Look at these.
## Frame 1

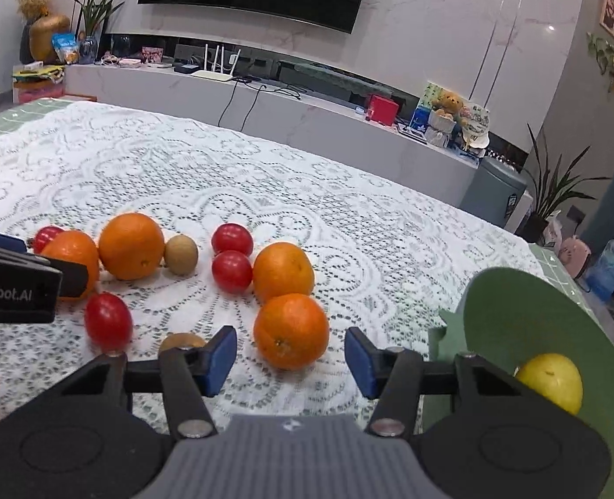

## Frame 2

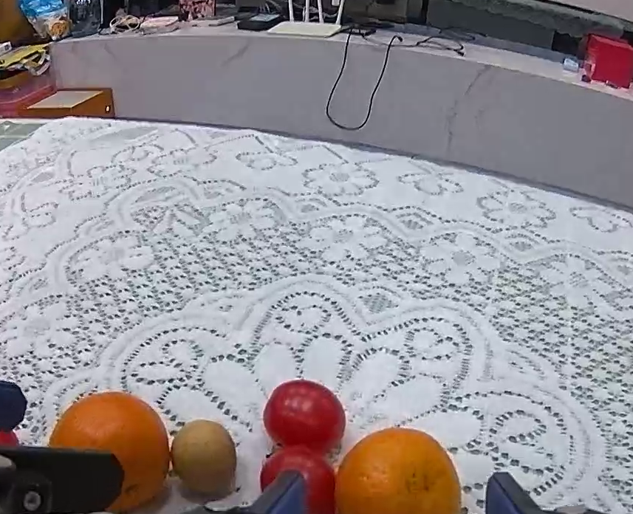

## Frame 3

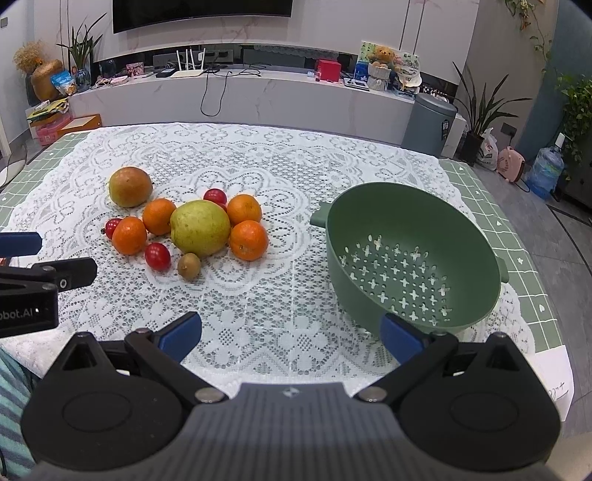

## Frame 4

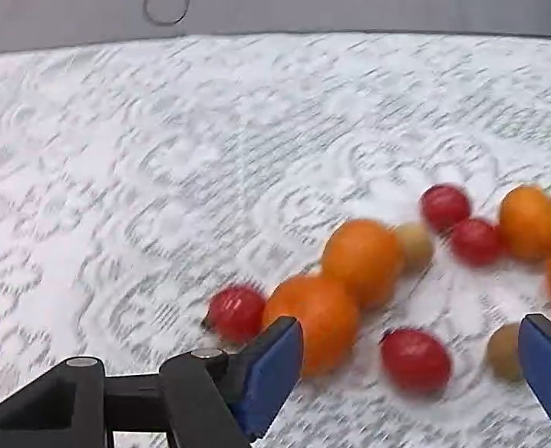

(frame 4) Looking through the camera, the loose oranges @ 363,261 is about 27.4 centimeters away.
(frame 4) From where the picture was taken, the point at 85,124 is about 46.1 centimeters away.
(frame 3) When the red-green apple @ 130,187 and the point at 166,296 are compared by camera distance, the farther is the red-green apple @ 130,187.
